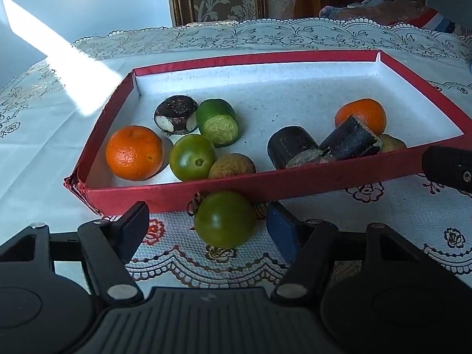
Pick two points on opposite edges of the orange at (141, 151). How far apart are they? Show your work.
Real size ≈ 4.3 cm
Endpoints: (105, 159), (163, 147)
Size in pixels = √((163 − 105)² + (159 − 147)²) = 59 px
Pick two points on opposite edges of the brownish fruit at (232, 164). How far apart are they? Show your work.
Real size ≈ 2.7 cm
Endpoints: (211, 167), (253, 162)
Size in pixels = √((253 − 211)² + (167 − 162)²) = 42 px
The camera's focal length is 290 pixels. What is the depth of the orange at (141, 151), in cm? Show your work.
Depth = focal length × real size ÷ size in pixels = 290 × 4.3 ÷ 59 = 21.1 cm
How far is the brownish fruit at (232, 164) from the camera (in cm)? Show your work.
Depth = focal length × real size ÷ size in pixels = 290 × 2.7 ÷ 42 = 18.6 cm
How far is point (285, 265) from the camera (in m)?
0.143
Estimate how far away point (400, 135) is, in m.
0.220
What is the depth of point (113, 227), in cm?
10.1
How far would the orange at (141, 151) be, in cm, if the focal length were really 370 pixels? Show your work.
Depth = focal length × real size ÷ size in pixels = 370 × 4.3 ÷ 59 = 27.0 cm
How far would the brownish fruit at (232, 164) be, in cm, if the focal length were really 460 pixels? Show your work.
Depth = focal length × real size ÷ size in pixels = 460 × 2.7 ÷ 42 = 29.6 cm
